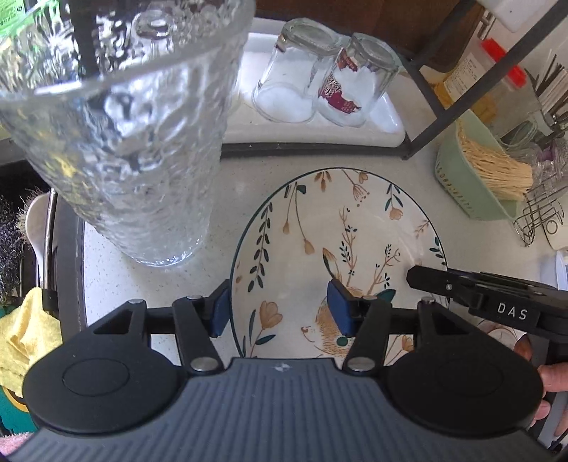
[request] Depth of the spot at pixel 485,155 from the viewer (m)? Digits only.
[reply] 0.239
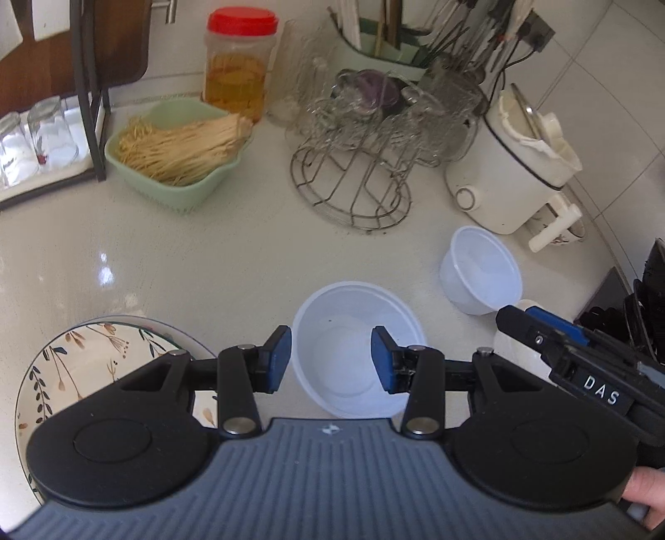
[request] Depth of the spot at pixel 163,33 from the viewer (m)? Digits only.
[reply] 0.291
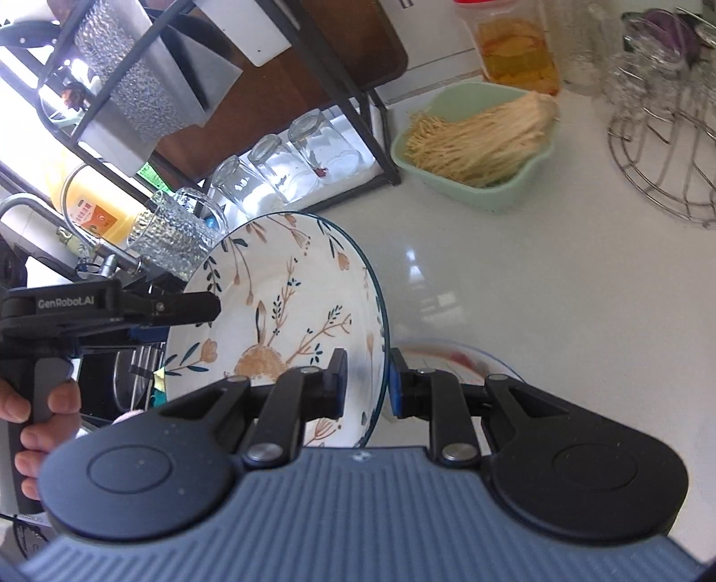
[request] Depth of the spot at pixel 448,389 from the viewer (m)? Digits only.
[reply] 0.083
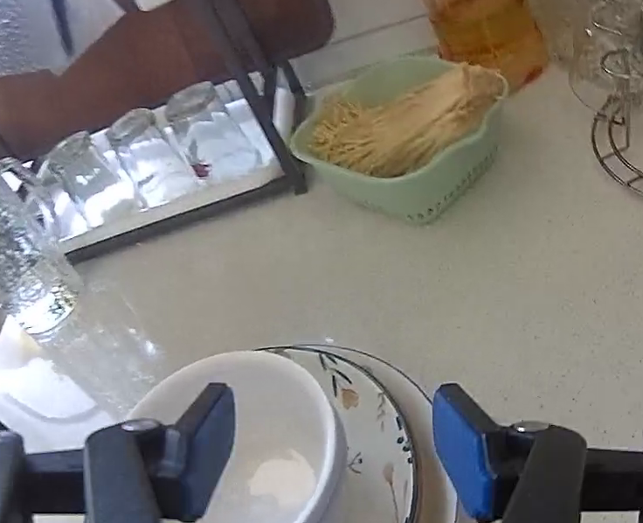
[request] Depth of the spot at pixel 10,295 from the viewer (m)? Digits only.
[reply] 0.515
